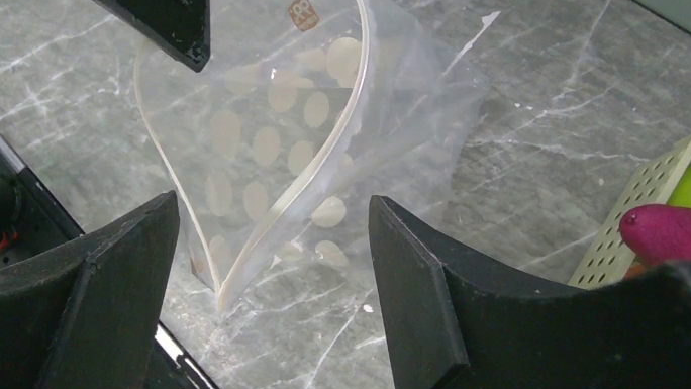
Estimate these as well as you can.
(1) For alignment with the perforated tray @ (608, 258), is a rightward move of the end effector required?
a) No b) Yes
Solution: b
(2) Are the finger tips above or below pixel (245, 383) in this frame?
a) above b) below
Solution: a
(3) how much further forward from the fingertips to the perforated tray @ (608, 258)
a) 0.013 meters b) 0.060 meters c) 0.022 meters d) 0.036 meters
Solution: b
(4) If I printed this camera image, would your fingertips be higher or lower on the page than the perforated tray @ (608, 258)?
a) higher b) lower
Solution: a
